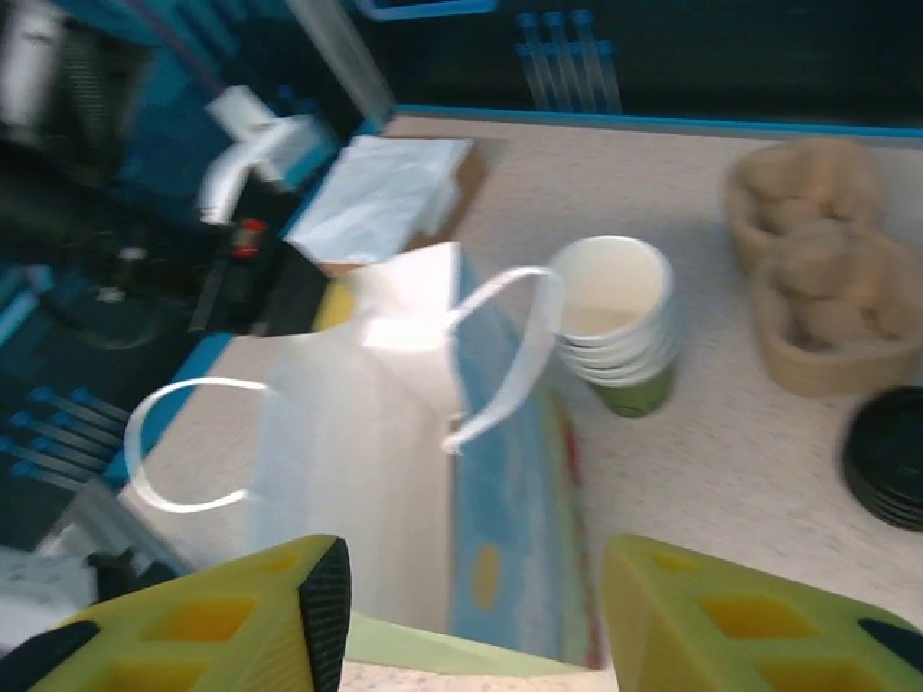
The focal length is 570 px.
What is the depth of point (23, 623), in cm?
44.0
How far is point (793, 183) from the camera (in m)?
0.482
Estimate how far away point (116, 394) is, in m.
0.780
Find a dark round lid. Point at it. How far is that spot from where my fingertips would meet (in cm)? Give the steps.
Where the fingertips would meet: pixel (472, 561), depth ≈ 9.3 cm
Dark round lid: pixel (883, 450), depth ≈ 38.5 cm
Ahead = object depth - fingertip depth = 38.5 - 9.3 = 29.2 cm
Right of the fingertips ≈ 28.8 cm
Down from the fingertips ≈ 3.4 cm
Straight-line distance = √(ahead² + right² + down²) = √(29.2² + 28.8² + 3.4²) = 41.2 cm
